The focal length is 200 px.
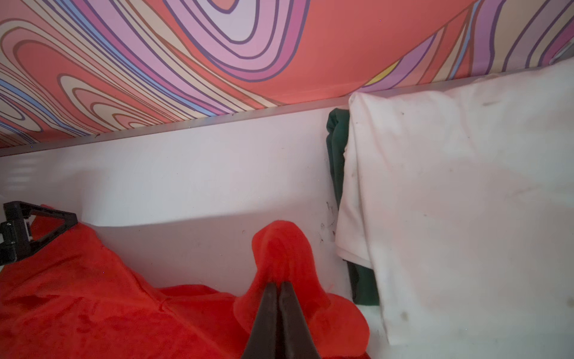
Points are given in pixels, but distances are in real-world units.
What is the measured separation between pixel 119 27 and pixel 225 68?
138 mm

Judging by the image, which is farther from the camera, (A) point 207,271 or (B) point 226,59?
(B) point 226,59

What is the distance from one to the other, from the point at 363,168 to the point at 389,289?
107mm

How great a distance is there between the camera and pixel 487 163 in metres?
0.20

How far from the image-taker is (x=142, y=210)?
12.18 inches

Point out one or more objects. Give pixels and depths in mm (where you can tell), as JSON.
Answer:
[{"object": "folded white t-shirt", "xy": [450, 202], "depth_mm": 198}, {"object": "red t-shirt", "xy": [279, 248]}]

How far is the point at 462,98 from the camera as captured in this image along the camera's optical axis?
0.722 ft

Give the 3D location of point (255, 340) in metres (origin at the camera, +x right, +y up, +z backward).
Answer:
(-0.006, -0.047, -0.062)

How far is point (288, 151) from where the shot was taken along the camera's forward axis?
0.992 ft

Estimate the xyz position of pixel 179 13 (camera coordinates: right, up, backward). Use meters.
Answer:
(-0.121, 0.193, -0.251)

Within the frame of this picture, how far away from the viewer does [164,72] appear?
31.7cm

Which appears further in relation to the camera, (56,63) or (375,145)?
(56,63)

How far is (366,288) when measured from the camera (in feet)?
0.65

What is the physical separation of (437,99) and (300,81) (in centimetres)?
18.7

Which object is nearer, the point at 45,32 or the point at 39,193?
the point at 45,32

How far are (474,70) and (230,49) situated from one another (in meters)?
0.37

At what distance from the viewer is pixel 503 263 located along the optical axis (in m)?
0.17

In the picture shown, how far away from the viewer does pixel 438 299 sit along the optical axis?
0.17m
